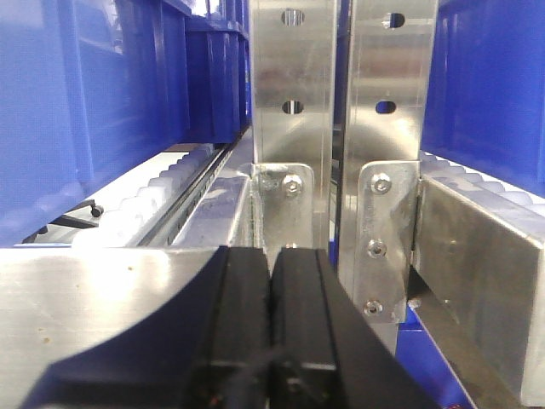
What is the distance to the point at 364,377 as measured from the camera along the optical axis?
6.3 centimetres

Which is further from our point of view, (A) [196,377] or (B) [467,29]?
(B) [467,29]

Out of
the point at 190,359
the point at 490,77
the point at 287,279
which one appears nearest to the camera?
the point at 190,359

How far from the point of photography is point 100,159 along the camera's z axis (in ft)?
1.02

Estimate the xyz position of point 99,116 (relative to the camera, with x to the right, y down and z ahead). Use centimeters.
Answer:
(-12.0, -5.1, 31.1)

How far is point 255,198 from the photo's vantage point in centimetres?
26.7

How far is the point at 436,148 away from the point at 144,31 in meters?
0.34

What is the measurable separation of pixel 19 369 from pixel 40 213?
11.8 centimetres

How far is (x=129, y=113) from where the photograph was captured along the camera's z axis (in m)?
0.38

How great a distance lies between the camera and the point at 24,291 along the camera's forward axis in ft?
0.49

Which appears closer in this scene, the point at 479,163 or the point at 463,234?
the point at 463,234

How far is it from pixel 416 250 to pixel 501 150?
0.14 meters

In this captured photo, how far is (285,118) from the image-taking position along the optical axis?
24.8cm

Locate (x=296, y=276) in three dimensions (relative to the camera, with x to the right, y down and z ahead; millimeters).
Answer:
(8, 21, 95)

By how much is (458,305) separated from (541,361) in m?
0.08

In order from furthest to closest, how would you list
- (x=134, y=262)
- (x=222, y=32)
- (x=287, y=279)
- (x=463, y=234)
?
(x=222, y=32) → (x=463, y=234) → (x=134, y=262) → (x=287, y=279)

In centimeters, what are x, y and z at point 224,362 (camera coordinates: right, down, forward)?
(-0.6, 2.9, 6.8)

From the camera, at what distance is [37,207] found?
0.25 metres

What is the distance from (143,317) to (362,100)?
169 millimetres

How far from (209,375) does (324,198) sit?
0.739 feet

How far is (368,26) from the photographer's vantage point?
251 mm

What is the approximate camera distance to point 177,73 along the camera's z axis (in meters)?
0.54

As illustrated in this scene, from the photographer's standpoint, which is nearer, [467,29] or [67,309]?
[67,309]
